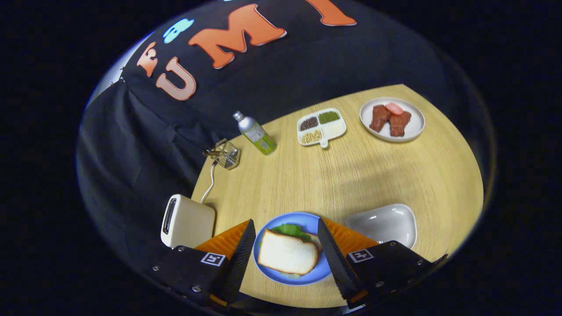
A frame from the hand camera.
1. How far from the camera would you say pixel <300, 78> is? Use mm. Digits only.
493
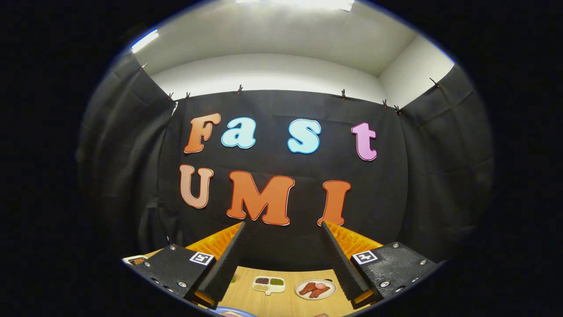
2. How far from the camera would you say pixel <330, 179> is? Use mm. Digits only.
695
